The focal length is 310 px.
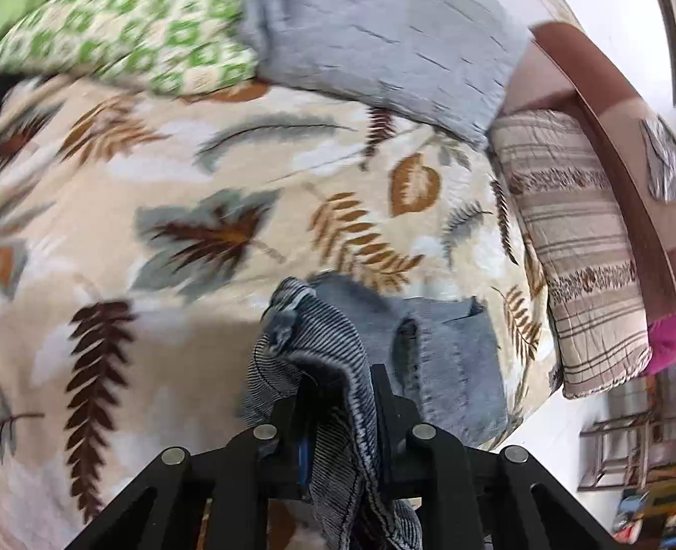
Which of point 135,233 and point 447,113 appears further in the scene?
point 447,113

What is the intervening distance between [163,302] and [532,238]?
0.706 metres

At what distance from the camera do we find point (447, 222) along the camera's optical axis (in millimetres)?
494

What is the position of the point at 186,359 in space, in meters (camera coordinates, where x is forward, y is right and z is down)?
(0.231, -0.129, 0.070)

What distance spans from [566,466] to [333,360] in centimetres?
251.0

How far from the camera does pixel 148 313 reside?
229 mm

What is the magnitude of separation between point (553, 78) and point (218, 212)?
39.46 inches

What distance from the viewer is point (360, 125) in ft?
1.582

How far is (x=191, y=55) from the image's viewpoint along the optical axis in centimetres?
29.0

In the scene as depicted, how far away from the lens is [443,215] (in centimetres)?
49.5

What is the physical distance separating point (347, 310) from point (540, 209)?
0.584 metres

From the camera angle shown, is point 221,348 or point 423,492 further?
point 221,348

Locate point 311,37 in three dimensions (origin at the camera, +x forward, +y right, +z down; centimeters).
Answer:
(34.9, -3.9, -34.8)

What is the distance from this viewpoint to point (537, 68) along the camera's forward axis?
62.5cm

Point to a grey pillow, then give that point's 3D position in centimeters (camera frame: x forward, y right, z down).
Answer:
(389, 39), at (39.7, 8.2, -39.6)

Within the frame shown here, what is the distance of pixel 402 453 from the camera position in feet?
0.235

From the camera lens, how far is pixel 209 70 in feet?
1.047

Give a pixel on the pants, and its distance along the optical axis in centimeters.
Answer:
(453, 361), 32.5 centimeters

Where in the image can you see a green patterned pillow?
(126,43)

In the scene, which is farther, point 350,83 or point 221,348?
point 350,83

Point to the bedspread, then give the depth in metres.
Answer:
(185, 178), 0.297 metres

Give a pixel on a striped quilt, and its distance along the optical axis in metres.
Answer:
(582, 247), 0.545 metres
